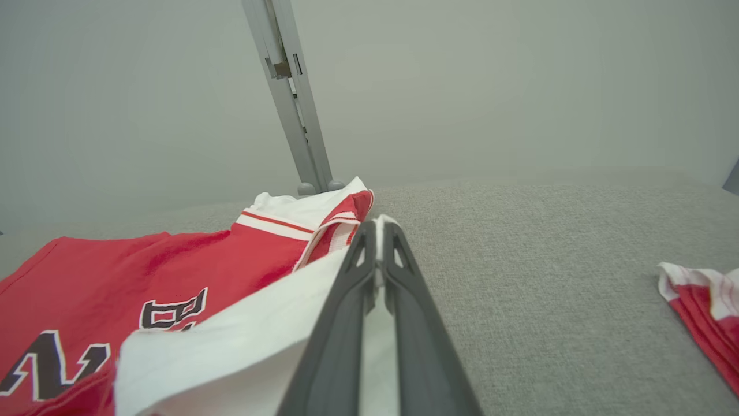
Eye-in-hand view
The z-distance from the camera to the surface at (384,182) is 642 mm.
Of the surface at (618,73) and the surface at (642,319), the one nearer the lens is the surface at (642,319).
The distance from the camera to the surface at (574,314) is 169 mm.
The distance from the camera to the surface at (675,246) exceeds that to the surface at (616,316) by 38 mm.
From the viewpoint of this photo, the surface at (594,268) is 195 mm away.
